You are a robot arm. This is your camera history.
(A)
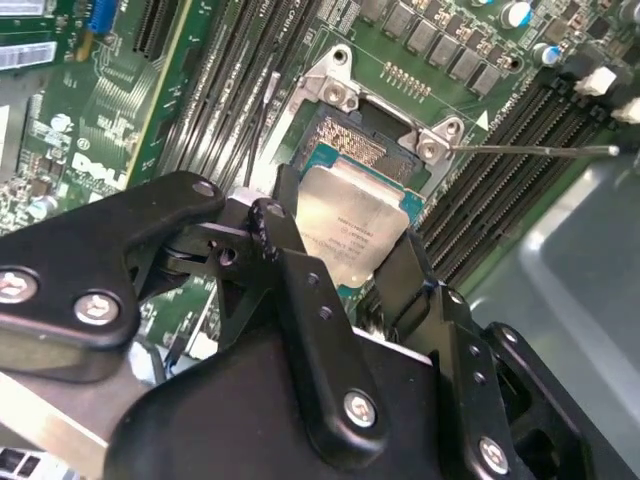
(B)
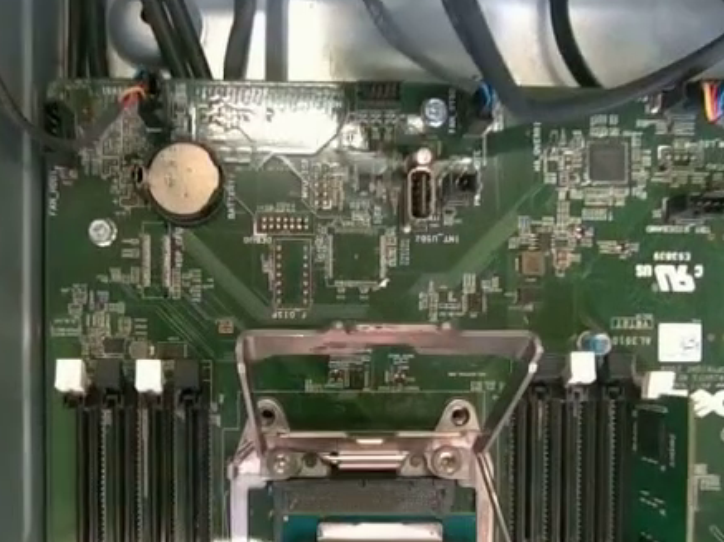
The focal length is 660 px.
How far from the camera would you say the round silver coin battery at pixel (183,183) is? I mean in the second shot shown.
0.182 m

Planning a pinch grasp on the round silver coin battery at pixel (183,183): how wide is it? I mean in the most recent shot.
0.023 m

